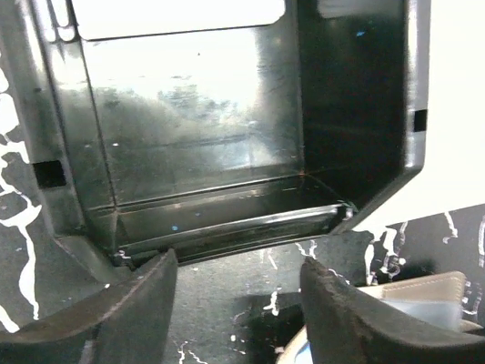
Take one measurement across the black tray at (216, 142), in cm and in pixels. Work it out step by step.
Physical span ≈ 10.3 cm
Edge pixels: (210, 30), (210, 257)
Apparent span = 257 − 30 = 227 px
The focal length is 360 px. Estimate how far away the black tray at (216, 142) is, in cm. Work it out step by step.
Distance from the camera = focal length × physical span / apparent span = 360 × 10.3 / 227 = 16.3 cm
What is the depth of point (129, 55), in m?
0.156
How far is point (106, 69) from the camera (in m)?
0.156
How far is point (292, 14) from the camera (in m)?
0.169
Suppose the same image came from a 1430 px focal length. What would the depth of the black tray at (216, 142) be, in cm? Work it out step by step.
Distance from the camera = focal length × physical span / apparent span = 1430 × 10.3 / 227 = 64.9 cm
